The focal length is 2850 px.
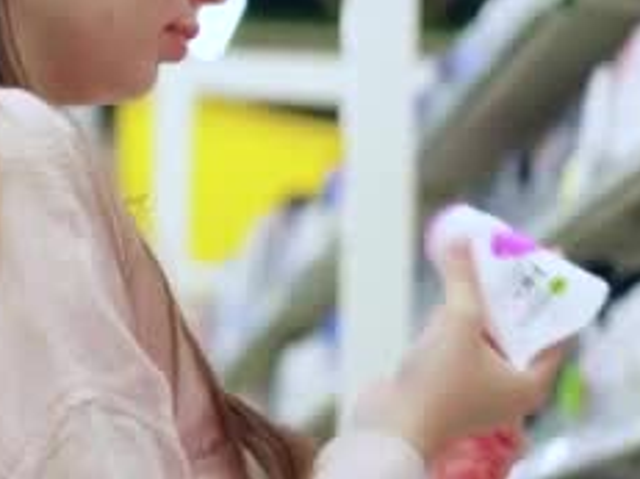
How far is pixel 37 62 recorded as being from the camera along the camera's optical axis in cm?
177

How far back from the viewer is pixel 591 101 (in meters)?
4.70

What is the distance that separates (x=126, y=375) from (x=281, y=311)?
6134 millimetres

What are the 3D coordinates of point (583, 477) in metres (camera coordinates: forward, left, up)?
(4.77, -0.44, -0.40)

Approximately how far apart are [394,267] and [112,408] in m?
3.67

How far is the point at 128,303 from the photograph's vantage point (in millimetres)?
1639

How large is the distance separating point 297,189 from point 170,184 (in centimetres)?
131

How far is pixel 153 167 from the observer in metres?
8.54

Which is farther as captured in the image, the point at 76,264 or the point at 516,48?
the point at 516,48

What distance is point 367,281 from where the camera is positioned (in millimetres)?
5199

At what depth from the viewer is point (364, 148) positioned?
523 cm

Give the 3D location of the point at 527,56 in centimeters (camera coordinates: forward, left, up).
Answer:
(520, -38, 33)

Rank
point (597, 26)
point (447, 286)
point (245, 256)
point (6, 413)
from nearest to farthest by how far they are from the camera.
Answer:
point (6, 413), point (447, 286), point (597, 26), point (245, 256)

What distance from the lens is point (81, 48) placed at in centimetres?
176

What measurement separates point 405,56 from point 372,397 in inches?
139

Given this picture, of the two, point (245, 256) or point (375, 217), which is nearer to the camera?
point (375, 217)

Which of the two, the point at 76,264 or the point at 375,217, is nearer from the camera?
the point at 76,264

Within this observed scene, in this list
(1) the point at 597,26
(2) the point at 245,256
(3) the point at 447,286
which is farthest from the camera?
(2) the point at 245,256

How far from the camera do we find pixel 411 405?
172 centimetres

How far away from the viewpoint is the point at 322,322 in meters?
7.86

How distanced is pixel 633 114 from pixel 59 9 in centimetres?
268

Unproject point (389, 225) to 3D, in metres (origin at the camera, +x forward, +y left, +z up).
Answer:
(5.22, -0.13, 0.03)

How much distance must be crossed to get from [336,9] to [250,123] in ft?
25.1
